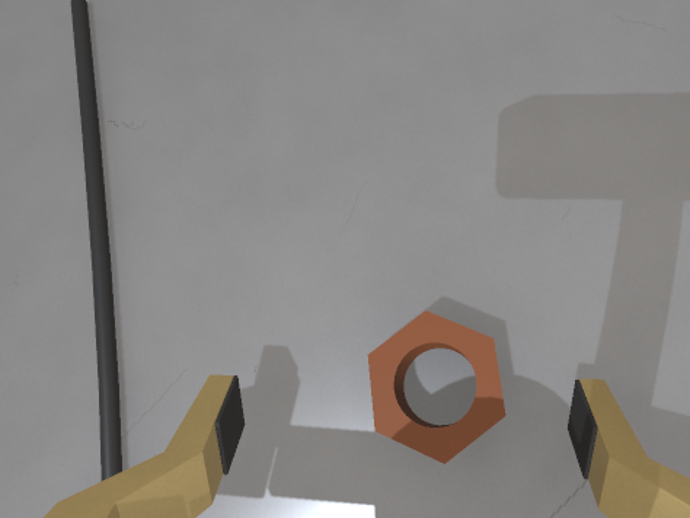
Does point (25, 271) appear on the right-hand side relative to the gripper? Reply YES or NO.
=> NO
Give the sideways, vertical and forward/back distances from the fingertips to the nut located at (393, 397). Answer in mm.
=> Move the gripper 3 mm to the left, 3 mm up and 2 mm back.
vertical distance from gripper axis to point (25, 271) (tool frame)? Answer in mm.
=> I'd say 10 mm up.
